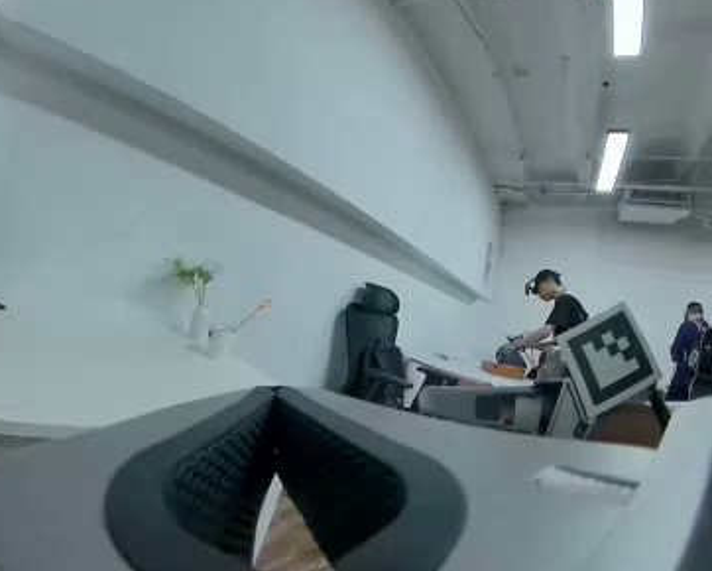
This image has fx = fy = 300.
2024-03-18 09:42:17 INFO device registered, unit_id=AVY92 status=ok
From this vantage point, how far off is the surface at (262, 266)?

122.6 cm

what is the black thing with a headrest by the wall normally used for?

sitting on at a desk

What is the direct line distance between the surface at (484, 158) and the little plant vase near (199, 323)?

393.8 cm

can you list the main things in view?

there's a black office chair, white vases with plants, a black and white square marker, some desks, ceiling lights and a couple of people.

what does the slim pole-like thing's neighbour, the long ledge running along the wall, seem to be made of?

painted plaster or drywall

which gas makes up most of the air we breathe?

nitrogen

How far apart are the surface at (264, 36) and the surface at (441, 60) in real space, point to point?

200.0 cm

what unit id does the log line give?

the unit id in the log is AVY92.

